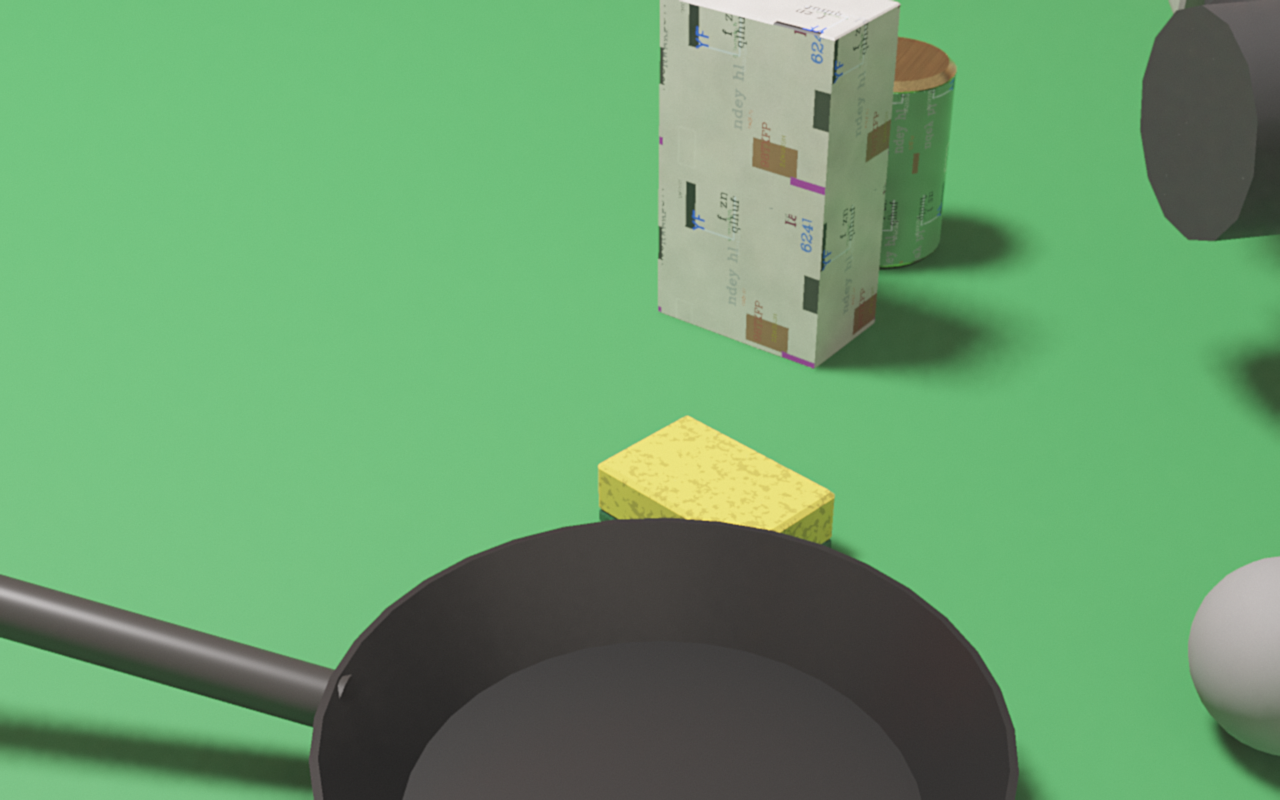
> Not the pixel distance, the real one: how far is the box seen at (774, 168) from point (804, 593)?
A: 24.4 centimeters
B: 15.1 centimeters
A: 24.4 centimeters
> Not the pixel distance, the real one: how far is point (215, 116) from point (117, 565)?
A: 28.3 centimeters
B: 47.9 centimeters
B: 47.9 centimeters
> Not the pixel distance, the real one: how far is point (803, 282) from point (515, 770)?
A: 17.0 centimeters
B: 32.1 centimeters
B: 32.1 centimeters
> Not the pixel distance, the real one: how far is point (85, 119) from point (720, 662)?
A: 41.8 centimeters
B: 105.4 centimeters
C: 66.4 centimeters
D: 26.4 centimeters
C: 66.4 centimeters
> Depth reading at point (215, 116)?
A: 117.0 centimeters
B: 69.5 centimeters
A: 117.0 centimeters
